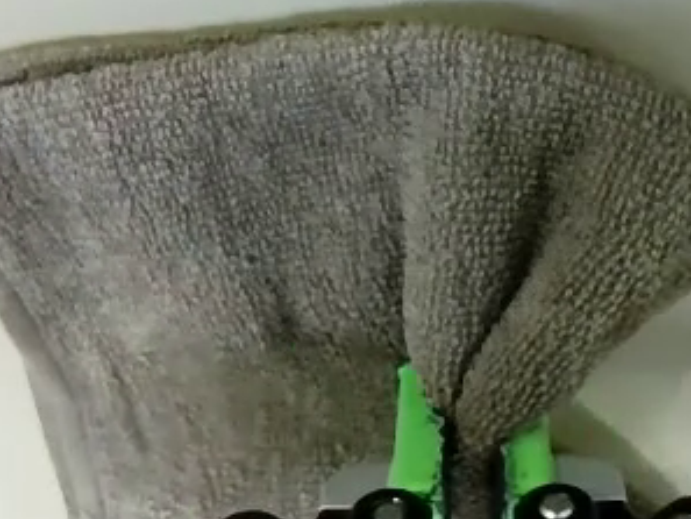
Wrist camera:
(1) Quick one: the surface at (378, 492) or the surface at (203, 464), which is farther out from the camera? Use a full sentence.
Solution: In this photo, of the surface at (203, 464) and the surface at (378, 492), the more distant one is the surface at (203, 464).
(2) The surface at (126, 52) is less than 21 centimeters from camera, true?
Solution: Yes.
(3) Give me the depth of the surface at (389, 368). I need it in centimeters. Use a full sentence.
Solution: From the look of it, the surface at (389, 368) is 15.3 centimeters from the camera.
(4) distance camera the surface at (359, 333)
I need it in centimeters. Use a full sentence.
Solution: From the lens, the surface at (359, 333) is about 15.1 centimeters away.
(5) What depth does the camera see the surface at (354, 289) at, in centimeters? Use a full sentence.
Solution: Seen from the camera, the surface at (354, 289) lies at a depth of 14.7 centimeters.
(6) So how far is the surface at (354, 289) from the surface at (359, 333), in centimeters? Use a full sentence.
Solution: distance from the surface at (354, 289) to the surface at (359, 333) is roughly 0.9 centimeters
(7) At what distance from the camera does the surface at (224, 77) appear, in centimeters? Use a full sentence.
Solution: In camera coordinates, the surface at (224, 77) has a depth of 13.3 centimeters.
